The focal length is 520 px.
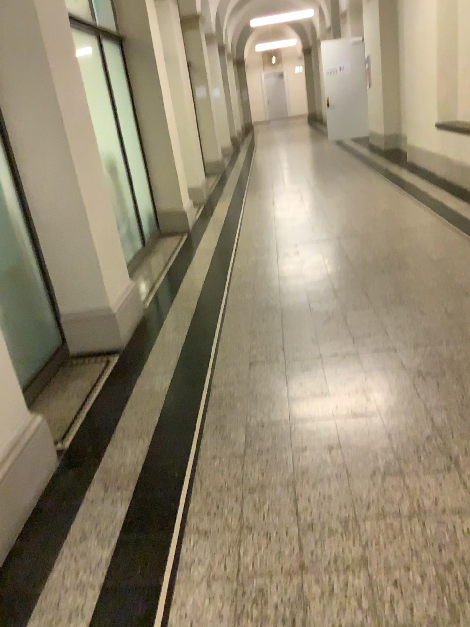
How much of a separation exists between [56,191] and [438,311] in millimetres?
2495

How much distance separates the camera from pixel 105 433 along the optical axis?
2.57m

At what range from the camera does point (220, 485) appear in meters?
2.09

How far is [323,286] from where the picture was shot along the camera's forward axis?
4125 millimetres

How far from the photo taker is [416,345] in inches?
117

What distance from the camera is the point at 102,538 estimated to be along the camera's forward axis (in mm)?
1912

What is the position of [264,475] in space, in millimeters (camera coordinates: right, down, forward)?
(124, 683, 2107)

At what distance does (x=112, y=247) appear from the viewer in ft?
11.6

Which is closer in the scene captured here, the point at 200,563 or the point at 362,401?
the point at 200,563

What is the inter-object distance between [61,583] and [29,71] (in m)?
2.52

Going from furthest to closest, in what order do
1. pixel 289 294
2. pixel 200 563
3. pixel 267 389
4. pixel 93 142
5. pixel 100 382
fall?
pixel 289 294
pixel 93 142
pixel 100 382
pixel 267 389
pixel 200 563

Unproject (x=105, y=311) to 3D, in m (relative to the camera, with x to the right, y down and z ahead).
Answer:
(-0.82, 0.03, 3.33)

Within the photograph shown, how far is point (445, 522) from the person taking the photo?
1751 mm

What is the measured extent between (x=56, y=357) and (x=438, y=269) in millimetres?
2922

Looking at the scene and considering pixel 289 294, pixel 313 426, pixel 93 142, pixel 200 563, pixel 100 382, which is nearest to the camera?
pixel 200 563

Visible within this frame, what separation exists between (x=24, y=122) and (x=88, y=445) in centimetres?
182

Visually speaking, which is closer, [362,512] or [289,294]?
[362,512]

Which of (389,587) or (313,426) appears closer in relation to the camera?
(389,587)

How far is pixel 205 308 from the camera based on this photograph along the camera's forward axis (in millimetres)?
4020

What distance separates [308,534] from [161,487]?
0.65 meters

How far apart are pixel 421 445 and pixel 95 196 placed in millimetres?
2430

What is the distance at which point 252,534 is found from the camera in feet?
5.98

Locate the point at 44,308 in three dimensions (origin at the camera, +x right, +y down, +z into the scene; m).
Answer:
(-1.17, 0.01, 3.21)
